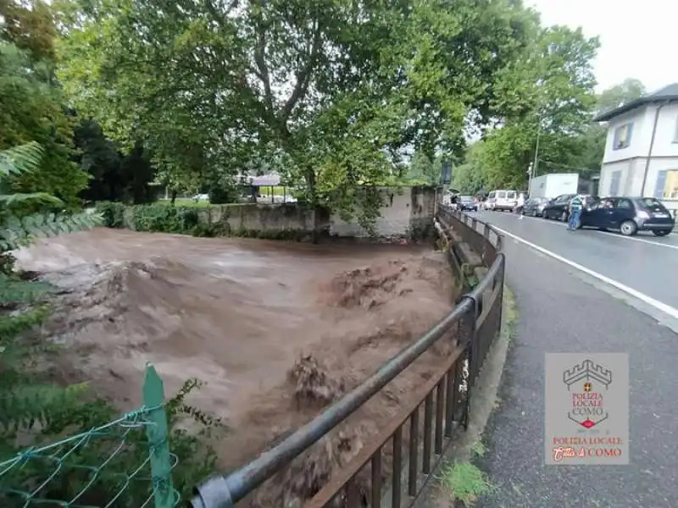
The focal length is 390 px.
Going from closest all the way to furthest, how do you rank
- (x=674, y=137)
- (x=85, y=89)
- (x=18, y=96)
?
(x=18, y=96), (x=85, y=89), (x=674, y=137)

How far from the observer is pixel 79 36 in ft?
29.5

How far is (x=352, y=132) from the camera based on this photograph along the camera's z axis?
34.4 feet

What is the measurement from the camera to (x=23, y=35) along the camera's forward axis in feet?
17.7

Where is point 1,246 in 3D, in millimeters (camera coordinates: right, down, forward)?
(-1833, -39, 2133)

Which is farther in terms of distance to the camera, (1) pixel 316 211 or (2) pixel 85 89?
(1) pixel 316 211

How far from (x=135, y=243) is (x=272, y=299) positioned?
937cm

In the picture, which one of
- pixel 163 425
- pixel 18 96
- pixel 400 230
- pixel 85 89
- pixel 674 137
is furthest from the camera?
pixel 674 137

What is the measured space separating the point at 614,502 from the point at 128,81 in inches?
465

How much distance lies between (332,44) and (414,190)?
6246 mm

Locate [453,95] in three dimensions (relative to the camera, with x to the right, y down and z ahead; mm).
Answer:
(3117, -4313, 10664)

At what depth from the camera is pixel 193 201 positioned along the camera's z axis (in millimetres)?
32938

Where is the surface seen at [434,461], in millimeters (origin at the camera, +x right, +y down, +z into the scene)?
(606, 1317, 2498)

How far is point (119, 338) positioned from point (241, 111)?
7504 millimetres

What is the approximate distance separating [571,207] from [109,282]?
17.4 m

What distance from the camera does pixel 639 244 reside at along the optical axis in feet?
40.3

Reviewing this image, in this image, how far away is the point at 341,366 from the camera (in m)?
5.19

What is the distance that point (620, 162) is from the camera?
80.2ft

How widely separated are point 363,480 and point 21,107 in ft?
16.0

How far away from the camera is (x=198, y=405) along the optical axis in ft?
15.2

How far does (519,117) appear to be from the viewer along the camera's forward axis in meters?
12.6

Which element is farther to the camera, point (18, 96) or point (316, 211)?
point (316, 211)

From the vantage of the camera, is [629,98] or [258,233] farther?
[629,98]
